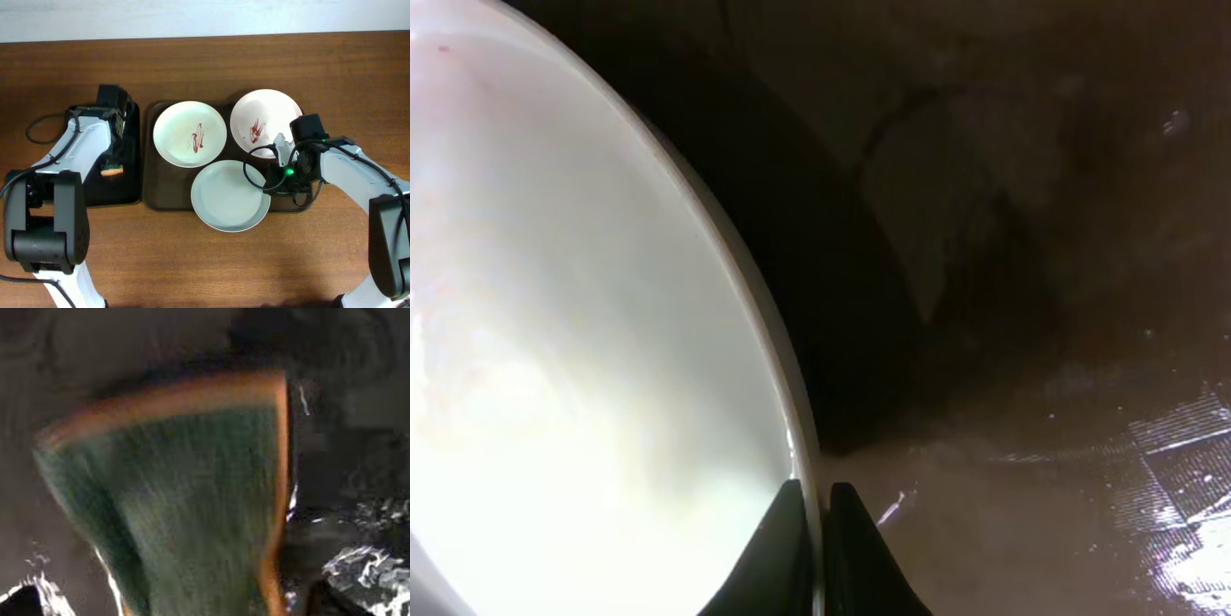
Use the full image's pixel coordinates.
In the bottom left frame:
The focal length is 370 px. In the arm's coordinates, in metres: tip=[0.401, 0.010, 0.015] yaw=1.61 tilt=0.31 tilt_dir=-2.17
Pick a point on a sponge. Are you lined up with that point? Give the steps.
Sponge: at (188, 530)
Where the gripper would land: (173, 604)
Gap right in the picture ≈ 0.005 m
Gap up in the picture ≈ 0.024 m
Picture right, in the arm's axes = (cos(yaw), sin(yaw)) = (cos(1.61), sin(1.61)) = (-0.039, 0.999)
Picture up, in the arm's axes = (-sin(yaw), cos(yaw)) = (-0.999, -0.039)
Move = gap right * picture right + gap up * picture up = 0.005 * (-0.039, 0.999) + 0.024 * (-0.999, -0.039) = (-0.024, 0.004) m
Target = tip + move = (0.401, 0.010) + (-0.024, 0.004) = (0.377, 0.014) m
Length of the move = sqrt((-0.024)^2 + 0.004^2) = 0.024 m
Lined up (within 0.02 m)? 0.024 >= 0.02, so no
